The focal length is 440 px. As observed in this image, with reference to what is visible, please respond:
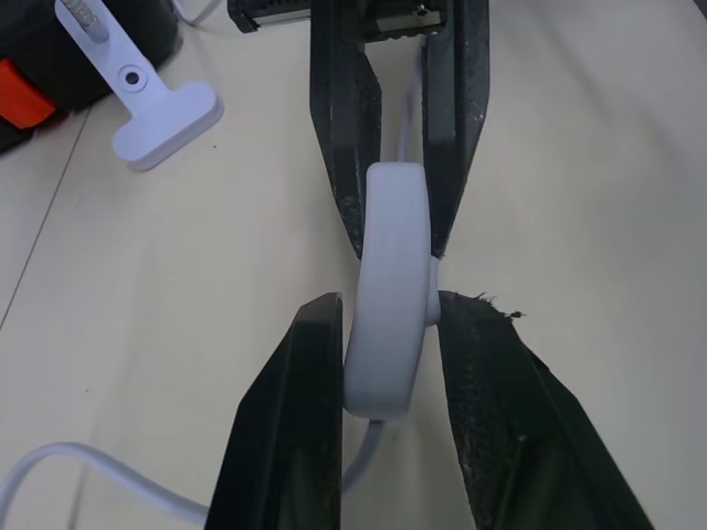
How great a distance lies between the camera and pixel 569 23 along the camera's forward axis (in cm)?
25.4

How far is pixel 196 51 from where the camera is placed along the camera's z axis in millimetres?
365

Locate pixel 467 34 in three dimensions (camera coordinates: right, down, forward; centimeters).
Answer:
(2.7, -5.5, 10.1)

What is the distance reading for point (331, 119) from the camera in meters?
0.108

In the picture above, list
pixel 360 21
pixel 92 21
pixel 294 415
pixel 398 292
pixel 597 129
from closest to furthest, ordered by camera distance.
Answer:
pixel 294 415, pixel 398 292, pixel 360 21, pixel 597 129, pixel 92 21

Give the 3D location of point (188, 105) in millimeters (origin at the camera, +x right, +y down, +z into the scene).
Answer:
(-120, -119, 317)

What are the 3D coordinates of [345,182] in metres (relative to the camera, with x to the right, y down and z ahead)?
(-0.002, -0.021, 0.106)

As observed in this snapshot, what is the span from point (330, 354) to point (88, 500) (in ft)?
0.616

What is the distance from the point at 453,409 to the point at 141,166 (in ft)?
0.971

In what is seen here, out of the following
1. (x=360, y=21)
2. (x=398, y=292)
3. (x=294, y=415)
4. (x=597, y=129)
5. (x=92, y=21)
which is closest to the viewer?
(x=294, y=415)

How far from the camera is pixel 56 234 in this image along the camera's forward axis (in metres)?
0.301

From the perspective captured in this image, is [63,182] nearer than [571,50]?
No

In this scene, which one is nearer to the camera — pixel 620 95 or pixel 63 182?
pixel 620 95

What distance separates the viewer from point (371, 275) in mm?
85

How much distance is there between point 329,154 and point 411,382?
0.059 meters

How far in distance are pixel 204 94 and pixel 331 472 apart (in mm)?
317

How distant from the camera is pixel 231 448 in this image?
0.203ft

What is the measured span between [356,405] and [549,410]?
0.035 meters

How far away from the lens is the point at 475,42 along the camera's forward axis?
10.1 centimetres

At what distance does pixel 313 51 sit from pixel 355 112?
20 millimetres

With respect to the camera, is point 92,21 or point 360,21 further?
point 92,21

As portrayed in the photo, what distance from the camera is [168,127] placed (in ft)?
1.018

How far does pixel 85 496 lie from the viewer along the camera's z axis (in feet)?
0.632
